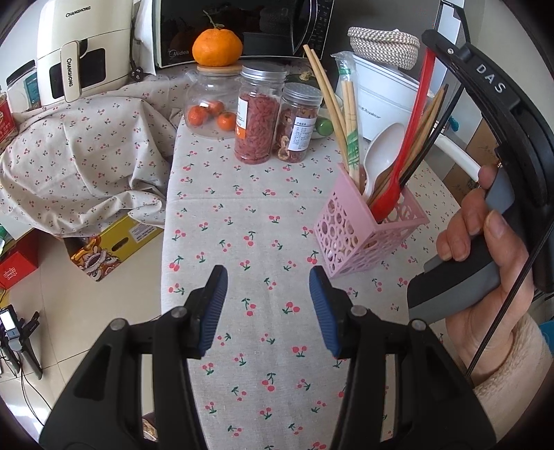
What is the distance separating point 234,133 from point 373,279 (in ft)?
1.039

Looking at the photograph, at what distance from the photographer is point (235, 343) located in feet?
0.547

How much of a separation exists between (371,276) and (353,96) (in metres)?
0.196

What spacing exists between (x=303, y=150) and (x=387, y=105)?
0.220m

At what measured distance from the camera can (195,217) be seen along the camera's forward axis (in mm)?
243

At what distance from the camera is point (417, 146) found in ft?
0.528

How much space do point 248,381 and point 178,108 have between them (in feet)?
1.660

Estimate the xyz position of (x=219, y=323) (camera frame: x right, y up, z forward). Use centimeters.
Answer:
(-4.5, -9.9, 17.7)

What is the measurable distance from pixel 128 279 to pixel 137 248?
0.305 feet

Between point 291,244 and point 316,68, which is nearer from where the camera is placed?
point 316,68

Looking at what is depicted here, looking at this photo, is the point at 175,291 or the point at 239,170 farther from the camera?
the point at 239,170

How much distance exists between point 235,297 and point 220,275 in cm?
9.9

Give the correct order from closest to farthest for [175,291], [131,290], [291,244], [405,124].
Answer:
[175,291], [291,244], [405,124], [131,290]

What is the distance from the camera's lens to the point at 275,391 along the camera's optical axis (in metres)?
0.141

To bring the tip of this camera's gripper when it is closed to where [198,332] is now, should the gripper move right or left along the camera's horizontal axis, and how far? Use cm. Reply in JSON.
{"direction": "left", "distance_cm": 2.6}

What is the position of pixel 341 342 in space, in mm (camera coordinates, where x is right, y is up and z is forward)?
(27, -47, 66)

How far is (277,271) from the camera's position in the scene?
0.219 m

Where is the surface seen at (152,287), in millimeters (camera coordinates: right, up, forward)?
(-297, -181, 473)

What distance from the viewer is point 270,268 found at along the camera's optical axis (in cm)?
22.0

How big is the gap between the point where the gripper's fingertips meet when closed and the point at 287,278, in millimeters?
92

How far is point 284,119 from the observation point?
28.5 centimetres

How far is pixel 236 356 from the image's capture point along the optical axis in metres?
0.159

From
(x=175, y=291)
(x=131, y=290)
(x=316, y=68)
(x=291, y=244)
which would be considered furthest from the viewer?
(x=131, y=290)

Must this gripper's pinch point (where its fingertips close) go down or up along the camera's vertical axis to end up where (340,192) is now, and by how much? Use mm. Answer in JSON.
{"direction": "up", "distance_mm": 58}

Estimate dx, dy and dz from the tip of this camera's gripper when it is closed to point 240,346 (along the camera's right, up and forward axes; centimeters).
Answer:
(-2.4, -8.1, 3.5)

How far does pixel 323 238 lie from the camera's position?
23.5 cm
